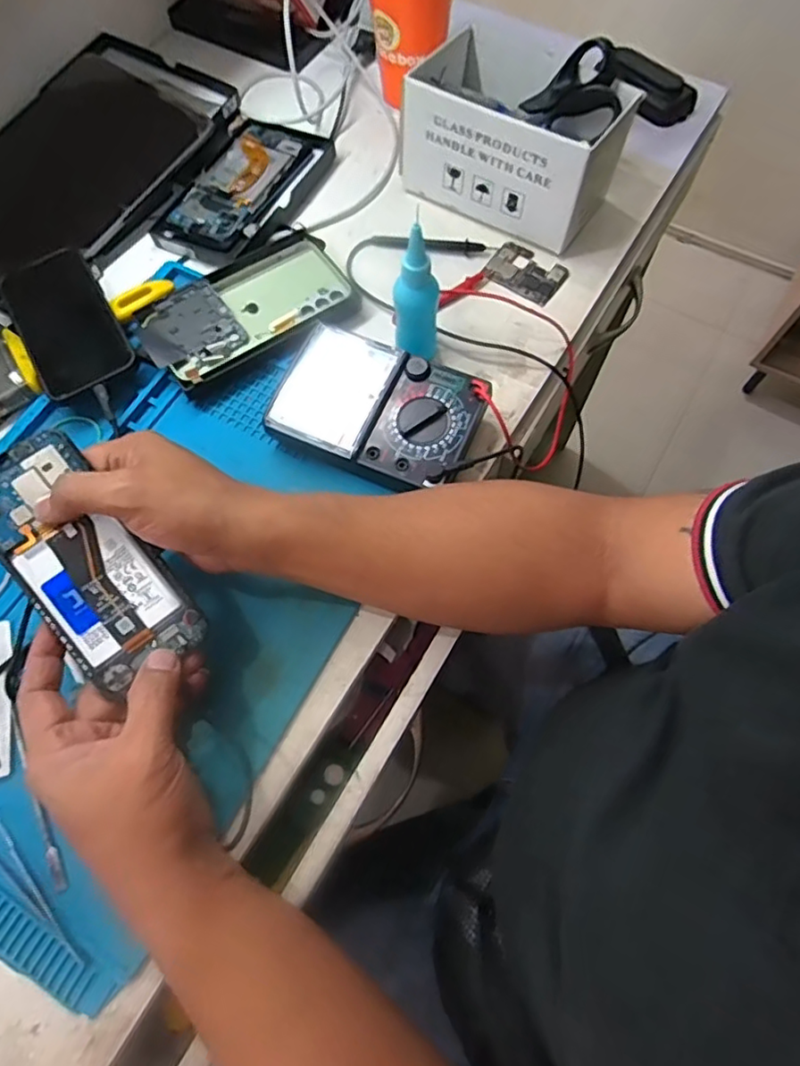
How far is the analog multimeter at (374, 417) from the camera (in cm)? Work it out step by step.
Opposite edges: (289, 370), (469, 449)
Physical span: about 15.1 cm
Apparent span = sqrt((469 - 289)^2 + (449 - 370)^2) = 197 px
Focal length: about 590 px
Distance from the camera = focal length * physical span / apparent span = 590 * 15.1 / 197 = 45.2 cm
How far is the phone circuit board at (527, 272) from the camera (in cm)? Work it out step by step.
Opposite edges: (490, 257), (557, 291)
Physical span: about 6.9 cm
Apparent span = sqrt((557 - 490)^2 + (291 - 257)^2) = 75 px
Distance from the camera = focal length * physical span / apparent span = 590 * 6.9 / 75 = 54.3 cm
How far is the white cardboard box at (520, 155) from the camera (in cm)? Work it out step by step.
Opposite edges: (405, 82), (613, 175)
Physical span: about 20.6 cm
Apparent span = sqrt((613 - 405)^2 + (175 - 82)^2) = 228 px
Distance from the camera = focal length * physical span / apparent span = 590 * 20.6 / 228 = 53.3 cm
